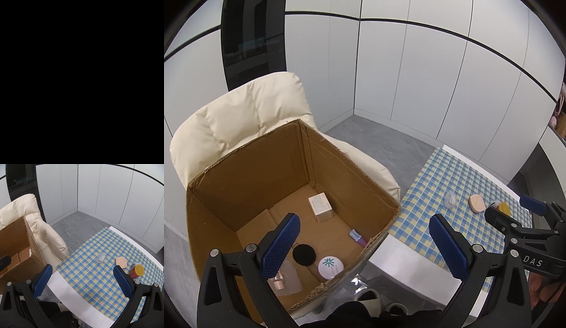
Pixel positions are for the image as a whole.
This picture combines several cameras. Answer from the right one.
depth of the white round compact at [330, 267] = 281 millimeters
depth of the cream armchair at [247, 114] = 351 millimeters
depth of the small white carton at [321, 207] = 345 millimeters
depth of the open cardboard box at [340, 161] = 264 millimeters
